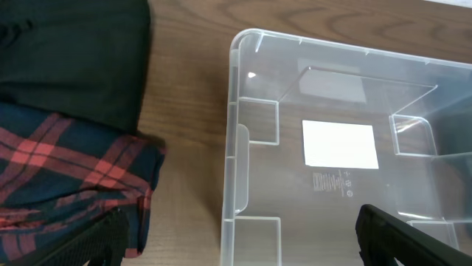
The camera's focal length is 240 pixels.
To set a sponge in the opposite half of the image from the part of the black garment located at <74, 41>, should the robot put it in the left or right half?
Right
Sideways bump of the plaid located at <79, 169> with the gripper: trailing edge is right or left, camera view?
Right
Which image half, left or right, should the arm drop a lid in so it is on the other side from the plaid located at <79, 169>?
Right
